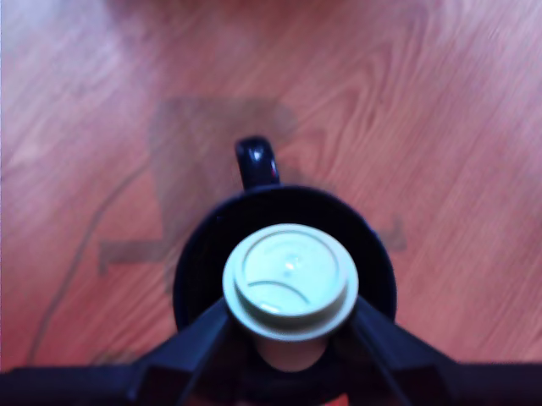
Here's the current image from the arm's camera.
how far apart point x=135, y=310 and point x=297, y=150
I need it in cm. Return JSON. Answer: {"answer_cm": 14.3}
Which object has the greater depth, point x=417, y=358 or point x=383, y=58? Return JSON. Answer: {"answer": "point x=383, y=58"}
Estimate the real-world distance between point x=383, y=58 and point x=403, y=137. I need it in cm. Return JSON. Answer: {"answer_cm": 6.2}
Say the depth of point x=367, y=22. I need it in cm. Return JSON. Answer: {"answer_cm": 28.5}
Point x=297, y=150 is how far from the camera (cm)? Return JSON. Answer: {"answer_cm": 25.8}
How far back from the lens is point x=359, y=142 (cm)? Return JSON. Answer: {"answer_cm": 26.0}
